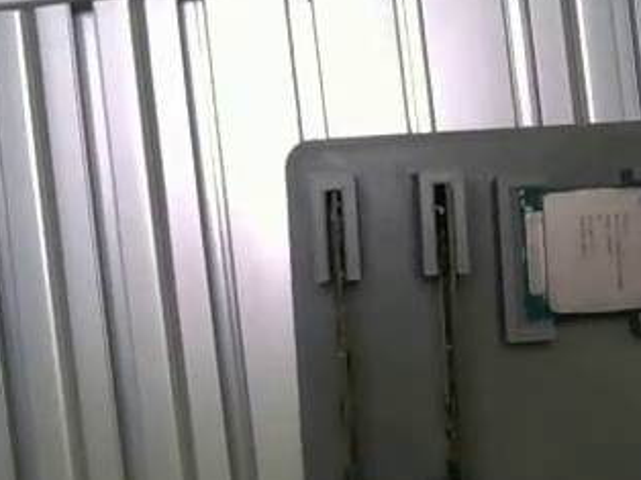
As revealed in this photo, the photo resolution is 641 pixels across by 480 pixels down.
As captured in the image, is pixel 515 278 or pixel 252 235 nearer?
pixel 515 278

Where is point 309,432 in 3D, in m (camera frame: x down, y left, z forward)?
(0.069, 0.004, 0.290)

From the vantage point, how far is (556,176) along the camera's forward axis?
0.284 meters

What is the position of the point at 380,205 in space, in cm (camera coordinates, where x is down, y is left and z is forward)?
(-1.2, -2.2, 28.7)

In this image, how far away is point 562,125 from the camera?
0.286 meters

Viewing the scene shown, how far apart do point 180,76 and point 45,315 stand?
10.2 centimetres

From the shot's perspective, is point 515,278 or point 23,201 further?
point 23,201

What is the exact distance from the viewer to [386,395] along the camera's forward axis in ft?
0.943

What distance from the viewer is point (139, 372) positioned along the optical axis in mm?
300

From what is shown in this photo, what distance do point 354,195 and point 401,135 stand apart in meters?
0.038

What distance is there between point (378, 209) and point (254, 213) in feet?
0.151

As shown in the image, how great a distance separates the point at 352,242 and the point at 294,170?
1.61 inches

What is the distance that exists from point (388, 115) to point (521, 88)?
5.0 centimetres

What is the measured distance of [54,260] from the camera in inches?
11.86

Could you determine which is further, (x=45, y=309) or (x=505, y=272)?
(x=45, y=309)

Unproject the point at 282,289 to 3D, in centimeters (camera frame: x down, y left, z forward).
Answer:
(1.8, 1.4, 29.6)

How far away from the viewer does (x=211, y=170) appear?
30.0 centimetres

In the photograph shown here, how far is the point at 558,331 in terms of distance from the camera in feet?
0.939

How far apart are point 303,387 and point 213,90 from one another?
4.46 inches

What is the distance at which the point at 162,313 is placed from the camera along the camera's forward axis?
29.9 centimetres

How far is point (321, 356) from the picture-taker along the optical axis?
0.947 ft
